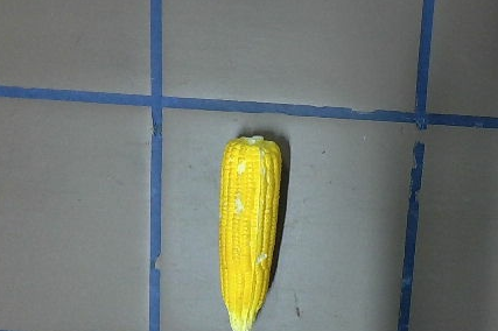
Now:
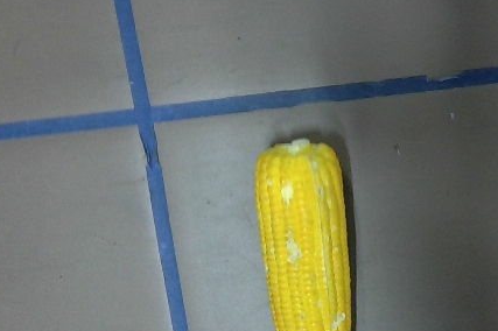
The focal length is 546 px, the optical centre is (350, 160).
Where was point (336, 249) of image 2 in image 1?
[268, 212]
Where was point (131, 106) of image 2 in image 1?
[149, 93]
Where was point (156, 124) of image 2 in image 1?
[164, 108]
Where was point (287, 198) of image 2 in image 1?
[241, 172]
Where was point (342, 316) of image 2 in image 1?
[264, 256]
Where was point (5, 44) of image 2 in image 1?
[71, 36]
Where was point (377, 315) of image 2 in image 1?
[292, 264]
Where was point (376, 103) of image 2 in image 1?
[314, 120]
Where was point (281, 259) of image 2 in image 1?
[230, 210]
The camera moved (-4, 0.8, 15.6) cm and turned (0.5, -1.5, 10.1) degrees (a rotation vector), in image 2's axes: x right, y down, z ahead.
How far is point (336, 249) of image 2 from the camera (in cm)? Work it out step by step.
Match in image 1: (268, 212)
Lens distortion: small
Without the rotation = (268, 212) rotated by (-0.5, 1.5, -10.1) degrees = (293, 229)
Shift in x = 293 - 336 = -43 px
Pixels from centre = 293 - 350 = -57 px
Depth = (focal length * move right - pixels from centre * move ahead) / shift = (546 * (-4) - (-57) * 15.6) / (-43) = (-2184 - (-889.2)) / (-43) = -1294.8 / (-43) = 30.1 cm
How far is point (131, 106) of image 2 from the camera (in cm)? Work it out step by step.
Match in image 1: (149, 93)
Lens distortion: small
Without the rotation = (149, 93) rotated by (-0.5, 1.5, -10.1) degrees = (157, 133)
Shift in y = 133 - 106 = 27 px
Pixels from centre = 133 - 160 = -27 px
Depth = (focal length * move down - pixels from centre * move ahead) / shift = (546 * 0.8 - (-27) * 15.6) / 27 = (436.8 - (-421.2)) / 27 = 858 / 27 = 31.8 cm
